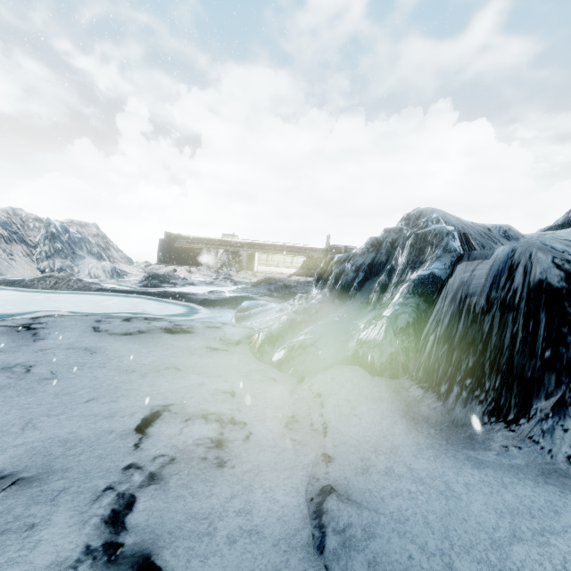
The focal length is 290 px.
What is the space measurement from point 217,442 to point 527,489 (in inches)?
138

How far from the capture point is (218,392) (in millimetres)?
5668

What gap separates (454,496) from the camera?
2861 mm

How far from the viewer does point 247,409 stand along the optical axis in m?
5.09

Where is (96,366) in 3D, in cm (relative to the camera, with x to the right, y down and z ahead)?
(-432, 185, 654)

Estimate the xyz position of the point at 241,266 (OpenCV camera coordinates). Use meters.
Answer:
(-7.49, -3.25, 48.41)

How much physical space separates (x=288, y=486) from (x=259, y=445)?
789 mm

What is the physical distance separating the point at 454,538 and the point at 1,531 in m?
3.86

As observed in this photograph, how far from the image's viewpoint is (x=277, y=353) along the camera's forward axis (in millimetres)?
7512

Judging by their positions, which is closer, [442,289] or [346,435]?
[346,435]

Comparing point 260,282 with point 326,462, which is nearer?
point 326,462

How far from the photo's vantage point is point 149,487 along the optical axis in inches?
121

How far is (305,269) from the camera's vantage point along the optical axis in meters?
41.2

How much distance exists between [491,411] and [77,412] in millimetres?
6164

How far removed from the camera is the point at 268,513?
118 inches

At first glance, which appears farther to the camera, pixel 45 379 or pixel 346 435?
pixel 45 379

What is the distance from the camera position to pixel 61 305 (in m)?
14.8

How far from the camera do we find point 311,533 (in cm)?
280

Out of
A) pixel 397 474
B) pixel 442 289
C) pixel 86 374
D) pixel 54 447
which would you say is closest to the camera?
pixel 397 474

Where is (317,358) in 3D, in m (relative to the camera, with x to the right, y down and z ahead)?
(0.75, 1.73, 6.78)

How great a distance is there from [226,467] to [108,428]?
1.96m

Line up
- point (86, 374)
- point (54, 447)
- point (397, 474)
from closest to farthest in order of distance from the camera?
1. point (397, 474)
2. point (54, 447)
3. point (86, 374)

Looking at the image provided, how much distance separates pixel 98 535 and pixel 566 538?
384cm
